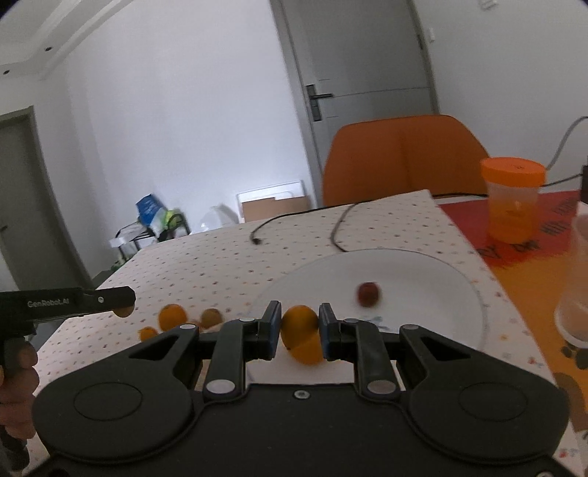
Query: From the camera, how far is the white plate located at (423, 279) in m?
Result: It's about 0.259 m away.
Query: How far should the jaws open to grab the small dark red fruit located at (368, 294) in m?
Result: The small dark red fruit located at (368, 294): about 0.025 m.
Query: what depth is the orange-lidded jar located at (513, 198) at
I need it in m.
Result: Looks like 0.280 m.
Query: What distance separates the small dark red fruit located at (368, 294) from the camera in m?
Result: Close to 0.266 m.
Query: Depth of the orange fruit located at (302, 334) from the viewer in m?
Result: About 0.120 m from the camera.
